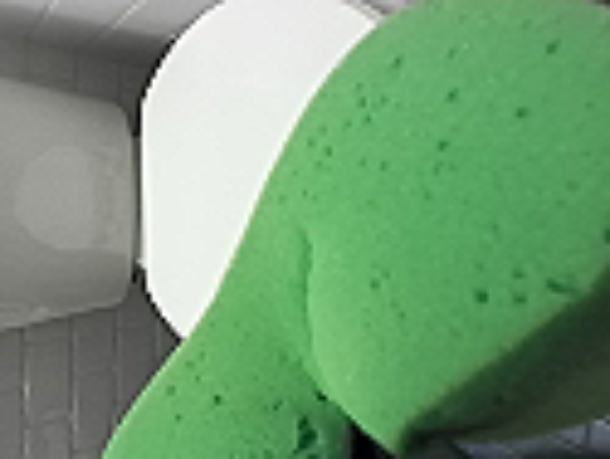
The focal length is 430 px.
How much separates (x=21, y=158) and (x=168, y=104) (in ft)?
0.775

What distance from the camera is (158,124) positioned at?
51.5 cm

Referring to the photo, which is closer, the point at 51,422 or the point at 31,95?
the point at 31,95

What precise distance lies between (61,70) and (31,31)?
0.277ft

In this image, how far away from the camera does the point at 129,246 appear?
2.170 ft

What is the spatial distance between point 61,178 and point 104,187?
0.058 meters

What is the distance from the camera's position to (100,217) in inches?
24.57

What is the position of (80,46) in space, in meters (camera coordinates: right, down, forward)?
(-0.359, -0.293, 0.681)

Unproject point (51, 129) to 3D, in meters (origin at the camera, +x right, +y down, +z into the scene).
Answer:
(-0.353, -0.139, 0.591)

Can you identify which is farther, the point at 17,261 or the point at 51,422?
the point at 51,422

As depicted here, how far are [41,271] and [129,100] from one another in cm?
34.6

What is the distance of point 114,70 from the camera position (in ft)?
2.461

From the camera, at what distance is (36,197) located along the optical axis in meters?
0.579

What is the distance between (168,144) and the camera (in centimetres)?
50.1

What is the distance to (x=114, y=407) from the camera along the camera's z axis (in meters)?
0.852

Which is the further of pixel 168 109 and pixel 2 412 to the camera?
pixel 2 412

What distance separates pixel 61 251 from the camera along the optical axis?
597 millimetres

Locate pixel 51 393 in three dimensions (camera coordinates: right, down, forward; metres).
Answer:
(-0.468, 0.302, 0.779)

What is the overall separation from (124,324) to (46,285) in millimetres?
259

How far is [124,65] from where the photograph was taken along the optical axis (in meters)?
0.757

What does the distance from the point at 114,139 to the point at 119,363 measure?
1.520 ft
